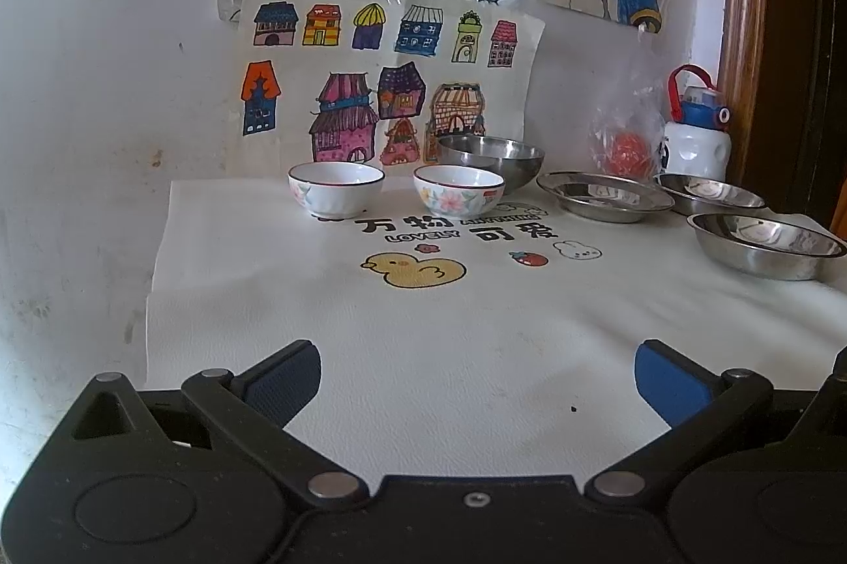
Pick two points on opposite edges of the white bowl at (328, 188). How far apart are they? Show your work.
Actual size ≈ 7.8 cm
Edges: (291, 190), (380, 190)
Size in pixels = 380 - 291 = 89 px
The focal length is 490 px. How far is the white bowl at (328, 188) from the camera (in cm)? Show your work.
Distance = focal length * actual size / size in pixels = 490 * 7.8 / 89 = 42.9 cm
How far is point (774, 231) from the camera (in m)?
0.441
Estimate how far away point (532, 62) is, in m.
0.629
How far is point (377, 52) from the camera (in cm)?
52.5
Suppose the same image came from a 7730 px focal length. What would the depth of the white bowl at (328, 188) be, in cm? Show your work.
Distance = focal length * actual size / size in pixels = 7730 * 7.8 / 89 = 677.5 cm
